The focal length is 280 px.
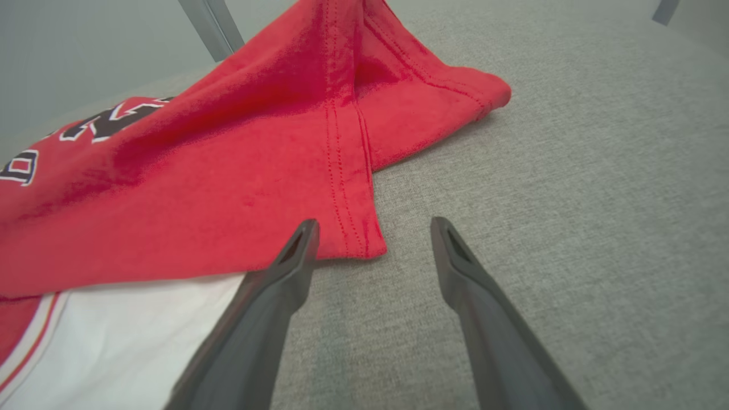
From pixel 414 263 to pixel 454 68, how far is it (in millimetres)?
124

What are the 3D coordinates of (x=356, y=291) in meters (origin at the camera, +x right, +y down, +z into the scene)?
(-0.003, 0.037, 0.118)

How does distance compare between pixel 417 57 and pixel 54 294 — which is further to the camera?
pixel 417 57

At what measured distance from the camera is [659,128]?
0.475ft

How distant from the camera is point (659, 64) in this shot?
7.03 inches

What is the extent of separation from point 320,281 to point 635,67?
245mm

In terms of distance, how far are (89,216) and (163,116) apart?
0.210 feet

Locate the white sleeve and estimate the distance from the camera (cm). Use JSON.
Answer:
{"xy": [131, 341], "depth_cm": 11.0}

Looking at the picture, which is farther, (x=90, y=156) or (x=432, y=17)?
(x=432, y=17)

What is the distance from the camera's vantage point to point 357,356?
0.105 metres

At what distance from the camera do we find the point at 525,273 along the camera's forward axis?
4.44 inches

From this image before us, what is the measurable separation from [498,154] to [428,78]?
0.066m

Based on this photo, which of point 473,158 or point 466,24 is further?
point 466,24

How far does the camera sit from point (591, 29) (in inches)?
8.46

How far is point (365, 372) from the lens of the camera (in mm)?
102

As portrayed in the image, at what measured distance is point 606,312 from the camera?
0.101m

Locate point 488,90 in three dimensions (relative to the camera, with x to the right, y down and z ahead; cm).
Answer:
(6.6, -6.0, 14.6)

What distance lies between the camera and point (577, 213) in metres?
0.123
